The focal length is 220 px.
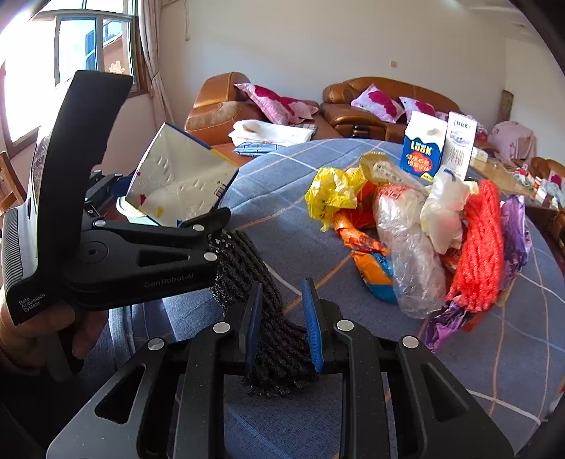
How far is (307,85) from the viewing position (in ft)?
7.10

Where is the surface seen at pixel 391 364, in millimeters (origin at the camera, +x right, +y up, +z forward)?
(42, -49, 62)

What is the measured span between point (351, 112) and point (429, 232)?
6.269 feet

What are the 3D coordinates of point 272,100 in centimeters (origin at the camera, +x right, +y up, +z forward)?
(-4.7, 91.4, 132.5)

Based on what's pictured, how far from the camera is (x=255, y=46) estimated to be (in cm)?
182.5

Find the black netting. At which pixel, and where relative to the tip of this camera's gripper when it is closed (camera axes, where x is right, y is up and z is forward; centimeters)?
(279, 339), offset (-0.1, -2.3, -1.8)

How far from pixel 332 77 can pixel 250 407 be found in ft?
9.36

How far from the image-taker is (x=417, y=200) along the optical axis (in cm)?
15.1

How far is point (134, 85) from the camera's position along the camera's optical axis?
1.58 meters

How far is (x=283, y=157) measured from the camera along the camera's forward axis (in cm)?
34.8

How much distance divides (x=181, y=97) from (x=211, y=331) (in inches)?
115.08

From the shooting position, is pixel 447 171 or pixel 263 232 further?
pixel 263 232

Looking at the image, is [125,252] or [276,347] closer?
[125,252]

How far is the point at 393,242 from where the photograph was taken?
5.80 inches

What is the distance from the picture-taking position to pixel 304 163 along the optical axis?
335mm

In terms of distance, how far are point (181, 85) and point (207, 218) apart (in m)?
2.85

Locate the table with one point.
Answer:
[477,371]

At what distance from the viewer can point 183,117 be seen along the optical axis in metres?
2.30

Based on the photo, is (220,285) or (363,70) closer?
(220,285)
